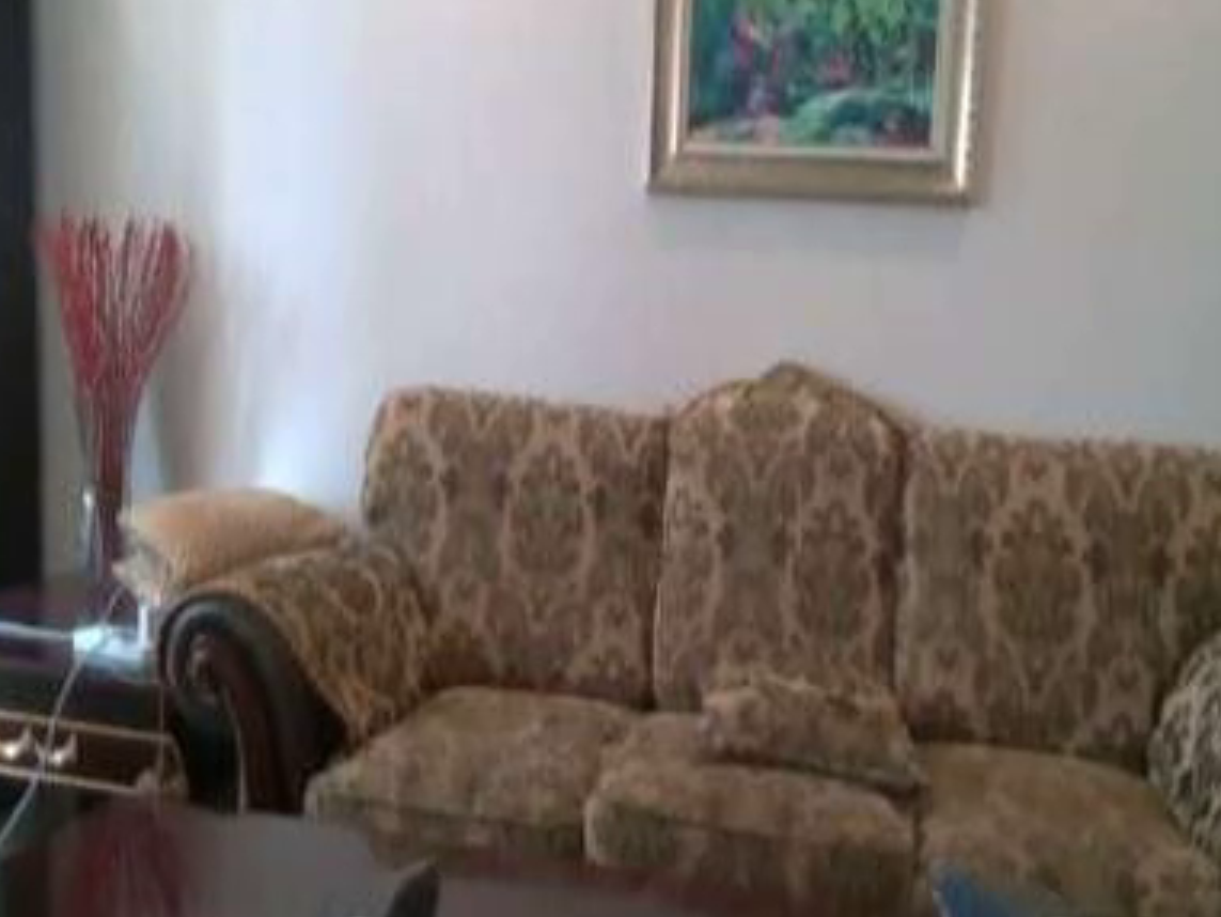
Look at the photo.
What's the depth of the small cushion @ x=777, y=723 in this frame?
a) 1.95 m
b) 3.32 m

a

Actual length of the small cushion @ x=777, y=723, please.
a) 0.19 m
b) 0.81 m
c) 0.39 m

c

